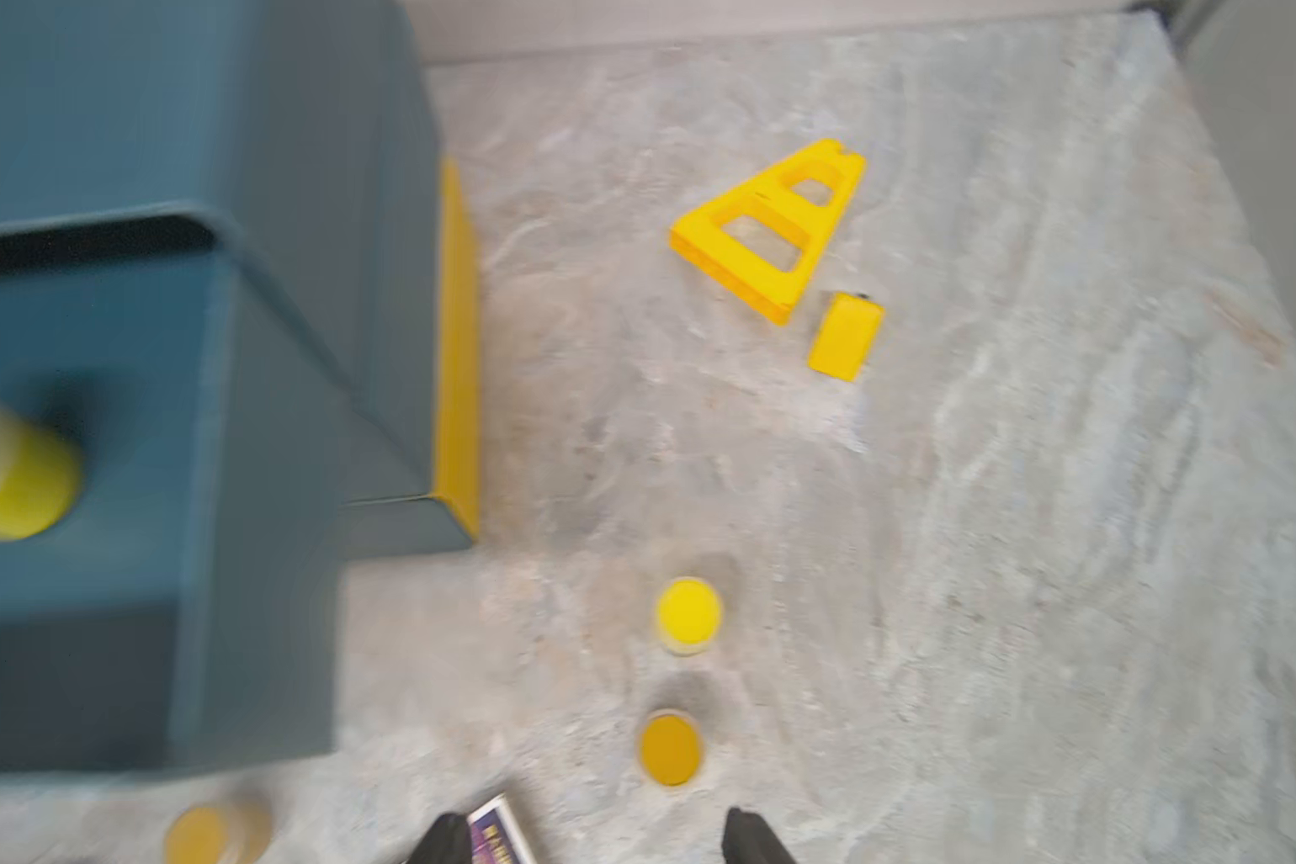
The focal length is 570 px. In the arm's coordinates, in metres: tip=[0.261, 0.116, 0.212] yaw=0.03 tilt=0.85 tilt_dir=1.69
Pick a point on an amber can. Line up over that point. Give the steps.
Amber can: pixel (671, 748)
Spot straight below the gripper: (642, 779)
Offset right in the picture ≈ 0.014 m
Offset up in the picture ≈ 0.014 m
Picture right, in the arm's axes = (cos(yaw), sin(yaw)) = (cos(0.03), sin(0.03)) = (1.000, 0.030)
Picture up, in the arm's axes = (-sin(yaw), cos(yaw)) = (-0.030, 1.000)
Move = offset right × picture right + offset up × picture up = 0.014 × (1.000, 0.030) + 0.014 × (-0.030, 1.000) = (0.014, 0.014) m
New position = tip + move = (0.261, 0.116) + (0.014, 0.014) = (0.275, 0.130) m
Distance to move = √(0.014² + 0.014²) = 0.01980 m
Lined up before the move (within 0.02 m)? 0.01980 < 0.02, so yes
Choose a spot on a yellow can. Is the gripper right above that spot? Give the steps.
Yellow can: pixel (688, 613)
Spot straight below the gripper: (642, 779)
Offset right in the picture ≈ 0.025 m
Offset up in the picture ≈ 0.073 m
Picture right, in the arm's axes = (cos(yaw), sin(yaw)) = (cos(0.03), sin(0.03)) = (1.000, 0.030)
Picture up, in the arm's axes = (-sin(yaw), cos(yaw)) = (-0.030, 1.000)
Move = offset right × picture right + offset up × picture up = 0.025 × (1.000, 0.030) + 0.073 × (-0.030, 1.000) = (0.023, 0.074) m
New position = tip + move = (0.261, 0.116) + (0.023, 0.074) = (0.284, 0.190) m
Distance to move = √(0.023² + 0.074²) = 0.077 m
Lined up (within 0.02 m)? 0.077 ≥ 0.02, so no
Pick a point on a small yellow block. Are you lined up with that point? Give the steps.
Small yellow block: pixel (847, 338)
Spot straight below the gripper: (642, 779)
Offset right in the picture ≈ 0.129 m
Offset up in the picture ≈ 0.227 m
Picture right, in the arm's axes = (cos(yaw), sin(yaw)) = (cos(0.03), sin(0.03)) = (1.000, 0.030)
Picture up, in the arm's axes = (-sin(yaw), cos(yaw)) = (-0.030, 1.000)
Move = offset right × picture right + offset up × picture up = 0.129 × (1.000, 0.030) + 0.227 × (-0.030, 1.000) = (0.122, 0.231) m
New position = tip + move = (0.261, 0.116) + (0.122, 0.231) = (0.383, 0.347) m
Distance to move = √(0.122² + 0.231²) = 0.261 m
Lined up (within 0.02 m)? 0.261 ≥ 0.02, so no
